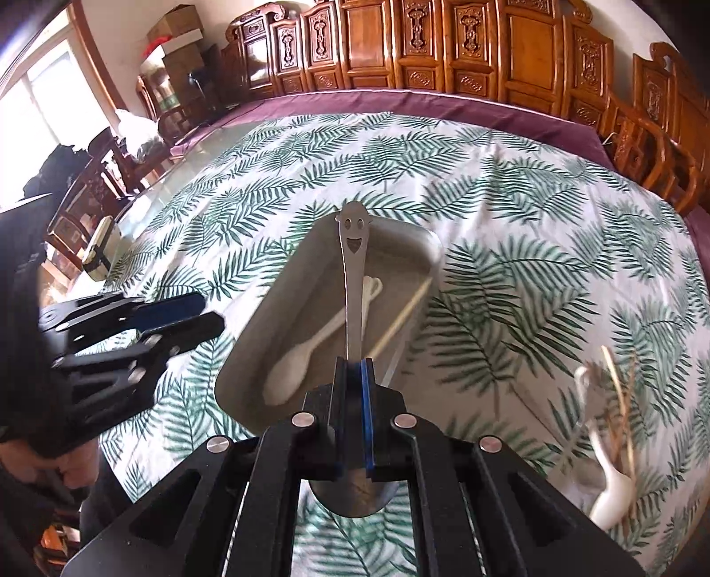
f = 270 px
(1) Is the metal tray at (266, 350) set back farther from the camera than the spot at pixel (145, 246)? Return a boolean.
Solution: False
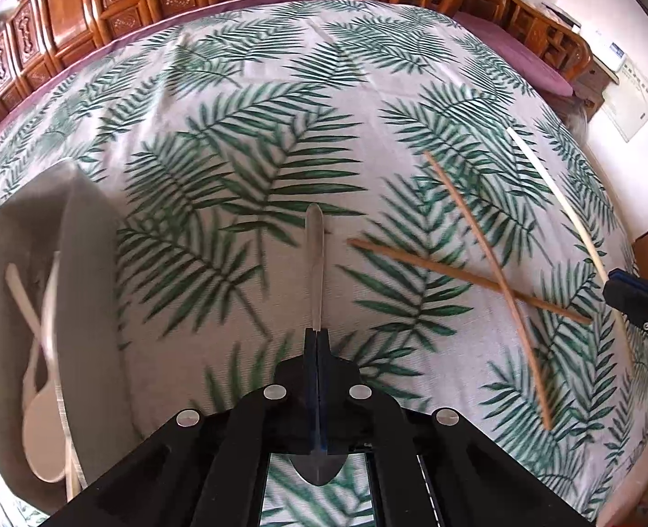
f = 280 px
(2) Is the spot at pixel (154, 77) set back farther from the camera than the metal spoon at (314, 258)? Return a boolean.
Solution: True
